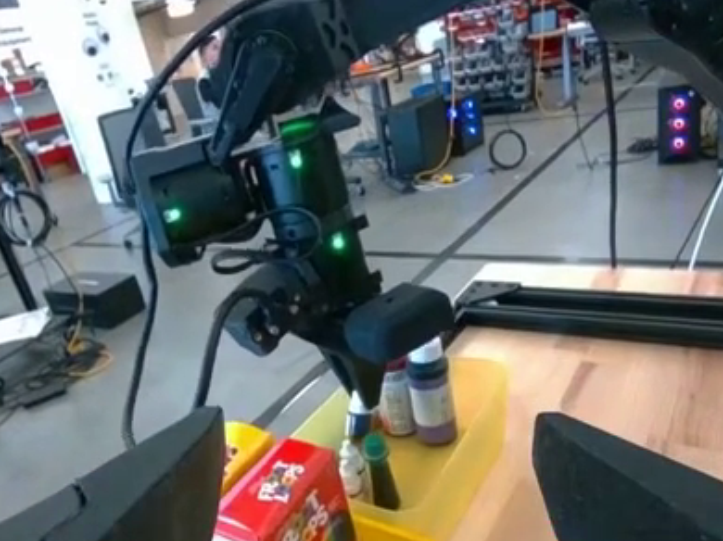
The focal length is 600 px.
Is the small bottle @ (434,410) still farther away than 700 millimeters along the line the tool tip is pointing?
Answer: No
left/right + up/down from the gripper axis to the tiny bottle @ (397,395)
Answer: 49 millimeters right, 172 millimeters down
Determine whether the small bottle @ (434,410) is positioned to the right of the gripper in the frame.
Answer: Yes
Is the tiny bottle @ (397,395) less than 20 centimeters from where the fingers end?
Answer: No
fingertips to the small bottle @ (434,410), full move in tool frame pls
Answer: 78 millimeters right, 176 millimeters down, 348 millimeters forward
